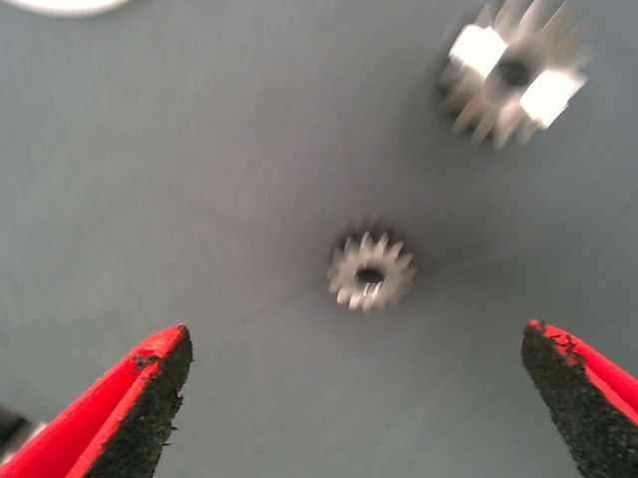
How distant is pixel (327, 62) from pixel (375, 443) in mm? 263
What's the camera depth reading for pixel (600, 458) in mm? 70
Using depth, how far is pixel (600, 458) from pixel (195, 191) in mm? 187
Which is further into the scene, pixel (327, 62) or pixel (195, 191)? pixel (195, 191)
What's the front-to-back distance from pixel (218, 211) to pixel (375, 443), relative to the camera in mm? 78
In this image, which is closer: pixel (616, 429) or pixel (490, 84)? pixel (616, 429)
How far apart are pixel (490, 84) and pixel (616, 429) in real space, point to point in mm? 140
